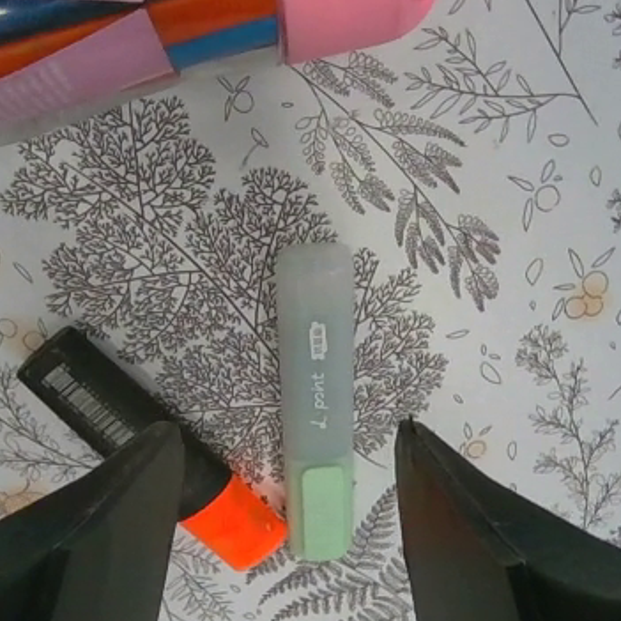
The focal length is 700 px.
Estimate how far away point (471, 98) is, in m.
0.20
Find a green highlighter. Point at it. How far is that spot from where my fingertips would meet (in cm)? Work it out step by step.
Where the fingertips would meet: pixel (284, 422), depth ≈ 14.9 cm
Green highlighter: pixel (315, 271), depth ≈ 20.7 cm
Forward = object depth − fingertip depth = 20.7 − 14.9 = 5.8 cm
Right of the fingertips ≈ 0.9 cm
Down from the fingertips ≈ -3.7 cm
Total distance = √(forward² + right² + down²) = √(5.8² + 0.9² + (-3.7)²) = 6.9 cm
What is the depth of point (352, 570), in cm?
27.6
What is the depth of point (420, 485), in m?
0.11
